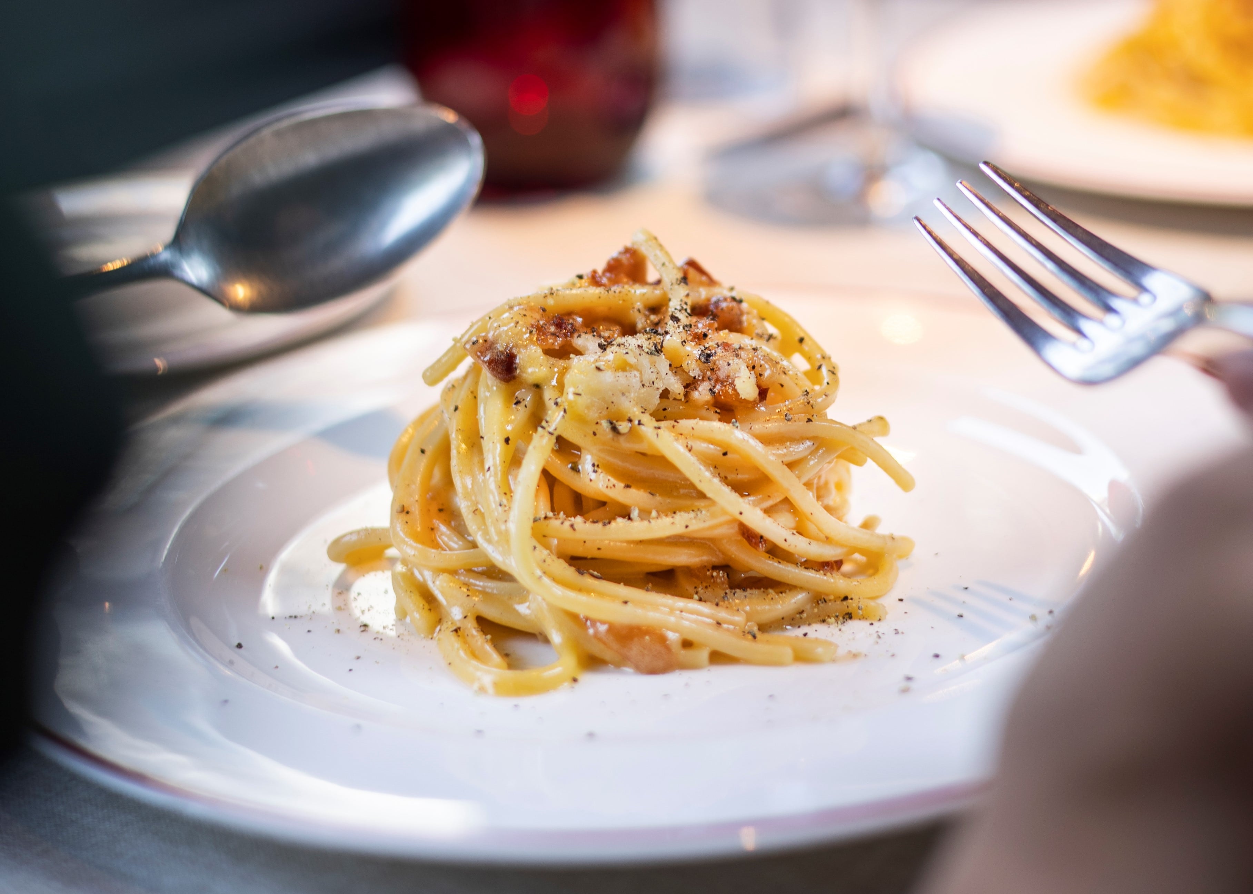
**Please identify which of the fork tine at pixel (1073, 230) and the silver spoon is nearest the camera.**
The nearer to the camera, of the fork tine at pixel (1073, 230) and the silver spoon, is the fork tine.

**How wide should I open the fingers to get around the nest of spaghetti (centimetres)?**
The nest of spaghetti is approximately 11.6 cm in width.

**Not the length, the width: how wide is the silver spoon (centimetres)?**
Measured across, the silver spoon comes to 4.6 cm.

**Tell me the distance from the viewpoint to the spoon handle at pixel (120, 273). (in centimetres)**
The camera sees the spoon handle at pixel (120, 273) at a depth of 37.7 cm.

